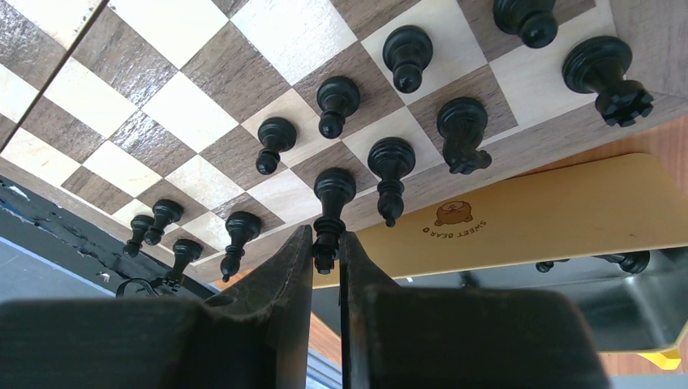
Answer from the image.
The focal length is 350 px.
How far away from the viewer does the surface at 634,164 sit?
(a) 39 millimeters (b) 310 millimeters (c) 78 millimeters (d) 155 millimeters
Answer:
d
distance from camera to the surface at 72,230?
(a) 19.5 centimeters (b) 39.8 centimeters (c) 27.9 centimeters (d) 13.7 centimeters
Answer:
c
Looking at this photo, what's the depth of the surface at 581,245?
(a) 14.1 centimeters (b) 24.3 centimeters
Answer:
a
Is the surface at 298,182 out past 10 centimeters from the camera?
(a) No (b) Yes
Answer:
b
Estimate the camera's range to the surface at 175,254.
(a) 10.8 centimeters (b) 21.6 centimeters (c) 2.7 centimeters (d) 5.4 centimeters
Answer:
b
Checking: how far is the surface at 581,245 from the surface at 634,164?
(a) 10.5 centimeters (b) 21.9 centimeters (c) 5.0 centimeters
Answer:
c
